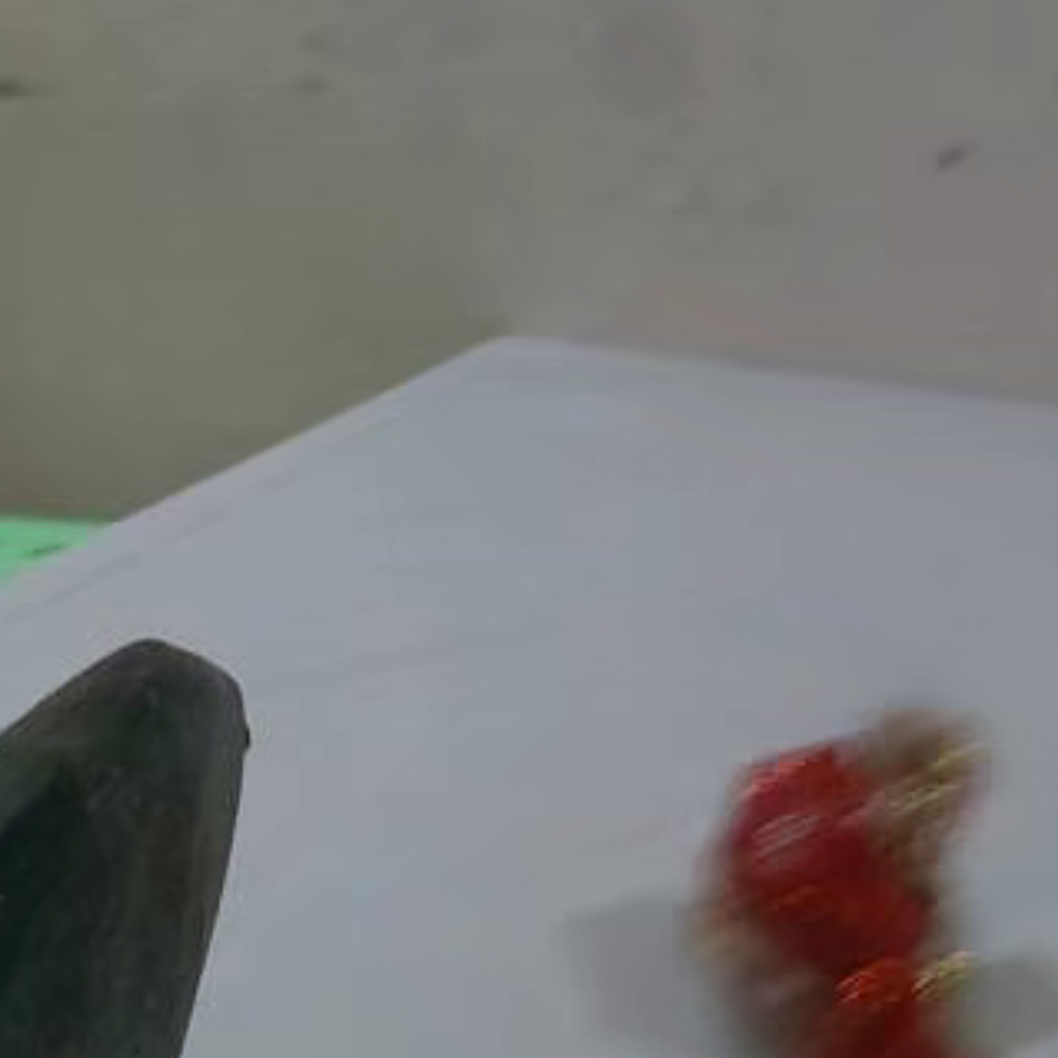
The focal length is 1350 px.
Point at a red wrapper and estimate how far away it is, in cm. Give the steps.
Position in the image: (850, 926)
Opposite edges: (710, 930), (943, 923)
Apparent span = sqrt((943 - 710)^2 + (930 - 923)^2) = 233 px
True span: about 4.2 cm
Distance = focal length * true span / apparent span = 1350 * 4.2 / 233 = 24.3 cm
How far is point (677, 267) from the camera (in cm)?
81.7
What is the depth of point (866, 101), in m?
0.792
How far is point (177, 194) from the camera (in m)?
0.843
